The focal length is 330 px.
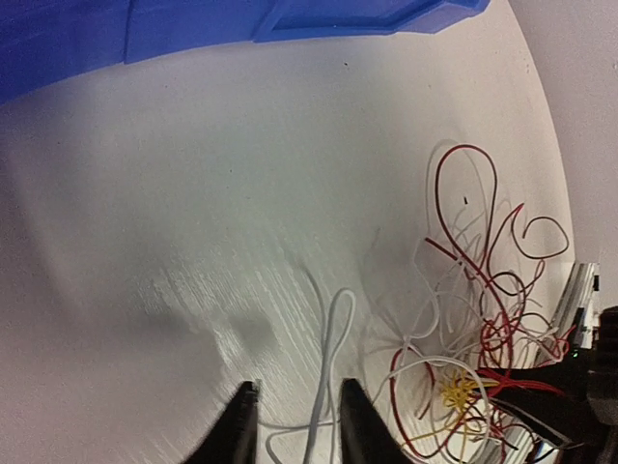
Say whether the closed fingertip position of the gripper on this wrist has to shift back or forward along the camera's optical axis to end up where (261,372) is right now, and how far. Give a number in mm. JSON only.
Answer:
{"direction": "forward", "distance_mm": 23}

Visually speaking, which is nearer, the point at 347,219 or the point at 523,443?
the point at 347,219

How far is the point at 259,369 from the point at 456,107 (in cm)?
19.4

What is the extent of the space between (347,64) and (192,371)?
0.15 meters

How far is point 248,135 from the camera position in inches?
4.58

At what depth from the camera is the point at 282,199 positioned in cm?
12.3

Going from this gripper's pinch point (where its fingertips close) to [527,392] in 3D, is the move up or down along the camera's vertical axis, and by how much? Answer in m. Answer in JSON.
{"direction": "down", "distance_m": 0.037}

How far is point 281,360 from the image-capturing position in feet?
0.40

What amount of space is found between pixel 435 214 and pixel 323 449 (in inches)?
5.31

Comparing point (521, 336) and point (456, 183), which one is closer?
point (456, 183)

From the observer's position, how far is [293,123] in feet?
0.41

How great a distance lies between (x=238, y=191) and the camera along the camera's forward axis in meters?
0.11

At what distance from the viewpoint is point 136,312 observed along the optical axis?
0.09 meters

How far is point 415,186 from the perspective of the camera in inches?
6.43

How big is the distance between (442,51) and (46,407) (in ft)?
0.92

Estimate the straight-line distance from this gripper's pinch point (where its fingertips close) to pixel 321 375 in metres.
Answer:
0.04

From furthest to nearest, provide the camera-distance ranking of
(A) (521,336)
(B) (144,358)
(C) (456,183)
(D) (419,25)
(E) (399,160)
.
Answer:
1. (A) (521,336)
2. (C) (456,183)
3. (E) (399,160)
4. (D) (419,25)
5. (B) (144,358)

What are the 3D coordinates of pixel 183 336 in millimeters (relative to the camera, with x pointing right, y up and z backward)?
(-39, -37, -102)

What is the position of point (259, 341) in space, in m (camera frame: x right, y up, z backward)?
(-0.015, -0.042, -0.116)

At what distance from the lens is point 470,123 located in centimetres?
20.1

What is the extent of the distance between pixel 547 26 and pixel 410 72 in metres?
0.36

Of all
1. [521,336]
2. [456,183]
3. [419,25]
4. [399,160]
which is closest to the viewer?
[419,25]

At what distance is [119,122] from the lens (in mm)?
92

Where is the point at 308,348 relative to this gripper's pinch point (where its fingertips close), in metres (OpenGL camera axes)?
(0.004, 0.004, -0.034)

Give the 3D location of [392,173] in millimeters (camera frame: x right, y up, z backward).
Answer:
(45, 26, -154)

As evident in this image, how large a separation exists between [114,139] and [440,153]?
0.17 meters

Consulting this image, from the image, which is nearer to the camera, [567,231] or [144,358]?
[144,358]
